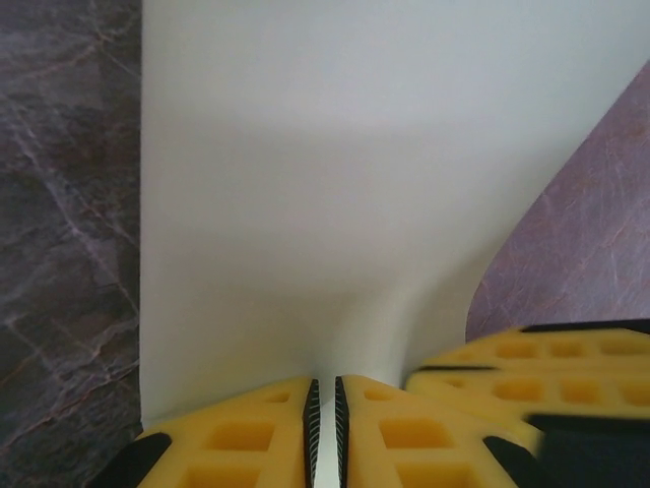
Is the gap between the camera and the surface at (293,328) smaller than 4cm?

no

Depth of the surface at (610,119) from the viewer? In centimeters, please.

16.7cm

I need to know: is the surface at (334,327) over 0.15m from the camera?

no

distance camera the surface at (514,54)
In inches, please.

4.7in

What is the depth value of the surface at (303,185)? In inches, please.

3.3in

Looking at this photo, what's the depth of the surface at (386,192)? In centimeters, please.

9.6cm

